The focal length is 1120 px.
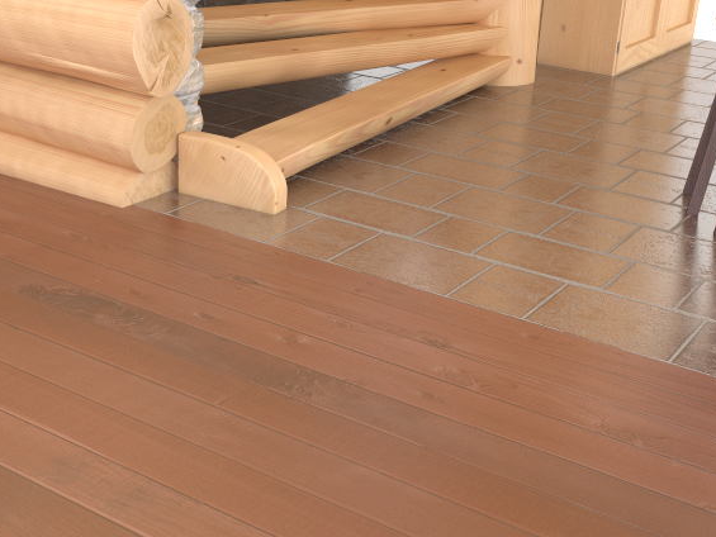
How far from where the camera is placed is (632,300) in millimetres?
4149

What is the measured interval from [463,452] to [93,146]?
2.44 m

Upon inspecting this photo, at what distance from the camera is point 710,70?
26.8ft

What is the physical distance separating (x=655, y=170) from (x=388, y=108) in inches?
54.7

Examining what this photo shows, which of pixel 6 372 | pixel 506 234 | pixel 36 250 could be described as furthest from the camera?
pixel 506 234

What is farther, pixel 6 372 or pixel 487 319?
pixel 487 319

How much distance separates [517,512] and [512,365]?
819mm

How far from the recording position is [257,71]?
18.1 ft

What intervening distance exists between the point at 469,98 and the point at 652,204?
2.02m

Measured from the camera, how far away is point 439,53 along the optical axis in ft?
22.2

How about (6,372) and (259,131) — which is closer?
(6,372)

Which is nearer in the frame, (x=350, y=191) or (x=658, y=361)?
(x=658, y=361)

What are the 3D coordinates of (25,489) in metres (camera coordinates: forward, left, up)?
(2.80, 0.83, -0.55)

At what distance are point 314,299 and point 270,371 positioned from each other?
58cm

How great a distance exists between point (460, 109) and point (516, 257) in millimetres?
2374

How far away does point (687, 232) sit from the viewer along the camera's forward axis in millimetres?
4879

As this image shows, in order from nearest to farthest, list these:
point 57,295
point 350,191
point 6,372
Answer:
point 6,372
point 57,295
point 350,191

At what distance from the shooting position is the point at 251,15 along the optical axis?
6.05m

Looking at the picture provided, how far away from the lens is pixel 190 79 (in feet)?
16.2

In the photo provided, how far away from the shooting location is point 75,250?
4282 millimetres

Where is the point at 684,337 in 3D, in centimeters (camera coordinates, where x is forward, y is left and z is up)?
(388, -111, -23)

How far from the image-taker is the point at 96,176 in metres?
4.83

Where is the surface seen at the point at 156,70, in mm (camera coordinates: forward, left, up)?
(4578, 829, 816)
